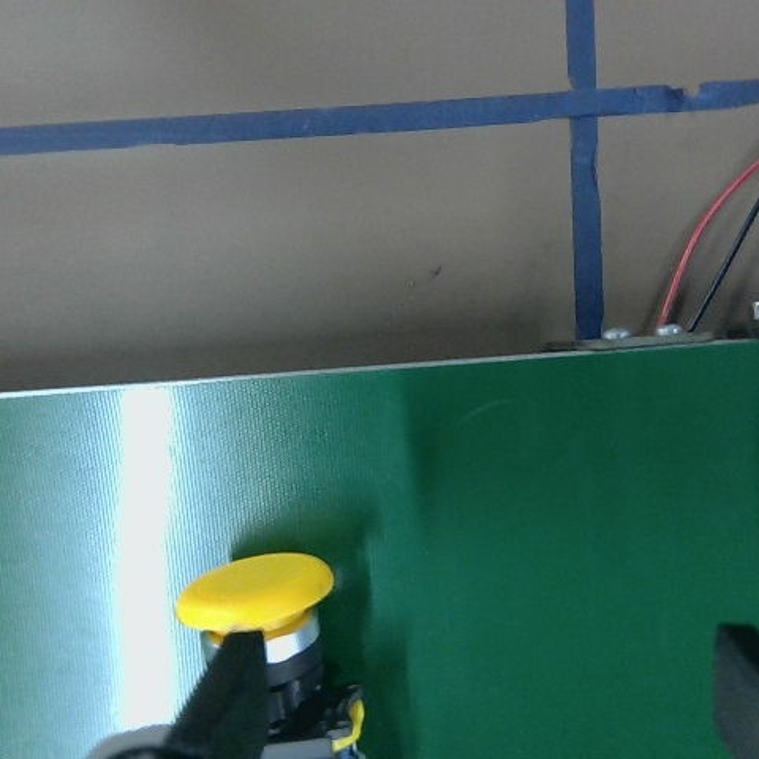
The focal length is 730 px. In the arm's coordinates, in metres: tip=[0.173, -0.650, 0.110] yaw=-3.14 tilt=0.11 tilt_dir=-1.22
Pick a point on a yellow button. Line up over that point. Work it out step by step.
Yellow button: pixel (264, 592)
Going straight down, the gripper lands at: (482, 593)
Gap right in the image ≈ -0.057 m
Gap up in the image ≈ 0.004 m
Image right, in the arm's axes = (cos(yaw), sin(yaw)) = (cos(-3.14), sin(-3.14)) = (-1.000, -0.002)
Image up, in the arm's axes = (-sin(yaw), cos(yaw)) = (0.002, -1.000)
Move = gap right × image right + gap up × image up = -0.057 × (-1.000, -0.002) + 0.004 × (0.002, -1.000) = (0.057, -0.004) m
Goal = tip + move = (0.173, -0.650) + (0.057, -0.004) = (0.230, -0.654) m
Length of the move = √(0.057² + (-0.004)²) = 0.057 m
Lined up before moving (within 0.02 m)? 0.057 ≥ 0.02, so no
